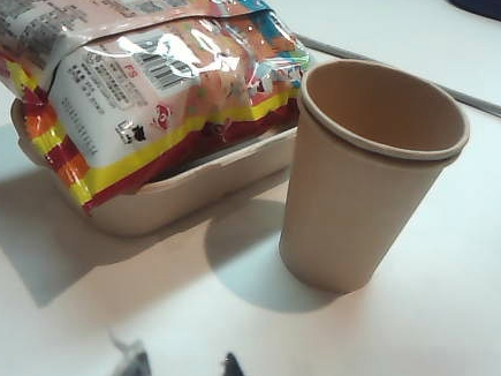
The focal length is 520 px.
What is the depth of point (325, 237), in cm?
24.3
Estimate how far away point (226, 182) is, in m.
0.289
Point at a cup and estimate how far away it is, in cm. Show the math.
Location: (380, 132)
Opposite edges: (360, 287), (391, 68)
Span in the image = √((391 − 360)² + (287 − 68)²) = 221 px
Real span ≈ 11.1 cm
Distance = focal length × real span ÷ span in the image = 520 × 11.1 ÷ 221 = 26.1 cm
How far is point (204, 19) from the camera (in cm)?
27.7
